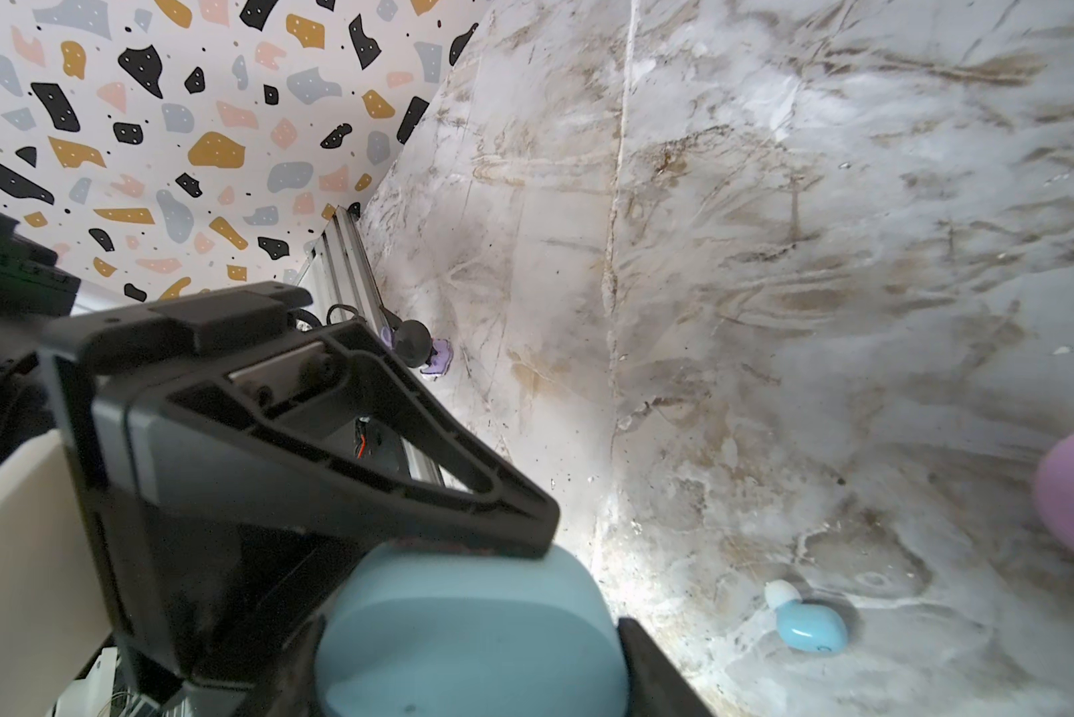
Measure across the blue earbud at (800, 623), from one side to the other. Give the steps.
Physical size ≈ 1.9 cm
Opposite edges: (788, 646), (813, 601)
Apparent size = √((813 - 788)² + (646 - 601)²) = 51 px
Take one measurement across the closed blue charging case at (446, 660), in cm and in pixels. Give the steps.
Physical size ≈ 5.5 cm
Opposite edges: (316, 661), (623, 660)
Apparent size = √((623 - 316)² + (661 - 660)²) = 307 px
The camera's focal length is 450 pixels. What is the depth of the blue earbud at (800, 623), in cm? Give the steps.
Depth = focal length × physical size / apparent size = 450 × 1.9 / 51 = 16.8 cm
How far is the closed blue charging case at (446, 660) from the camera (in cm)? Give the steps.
Depth = focal length × physical size / apparent size = 450 × 5.5 / 307 = 8.1 cm
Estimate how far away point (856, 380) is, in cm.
18.3
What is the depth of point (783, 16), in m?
0.242
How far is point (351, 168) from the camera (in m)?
0.601
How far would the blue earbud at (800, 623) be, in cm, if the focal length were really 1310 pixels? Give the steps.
Depth = focal length × physical size / apparent size = 1310 × 1.9 / 51 = 48.8 cm
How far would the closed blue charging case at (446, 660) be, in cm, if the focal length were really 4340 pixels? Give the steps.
Depth = focal length × physical size / apparent size = 4340 × 5.5 / 307 = 77.8 cm
